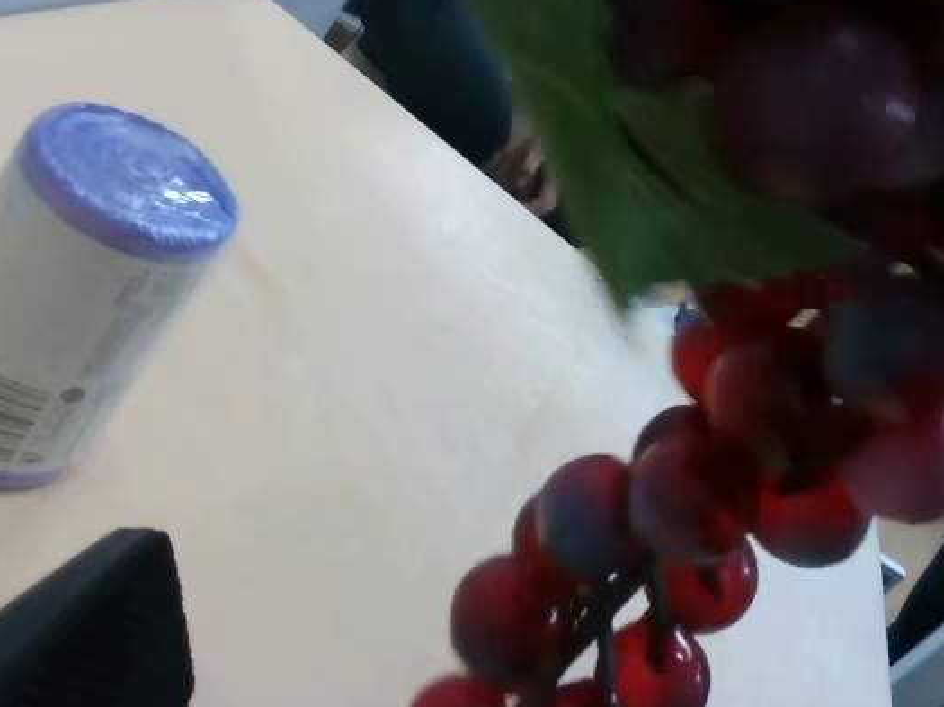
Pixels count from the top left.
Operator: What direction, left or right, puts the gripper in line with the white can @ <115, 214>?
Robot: Left.
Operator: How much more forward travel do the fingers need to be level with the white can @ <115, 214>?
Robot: Roughly 18.6 centimeters.
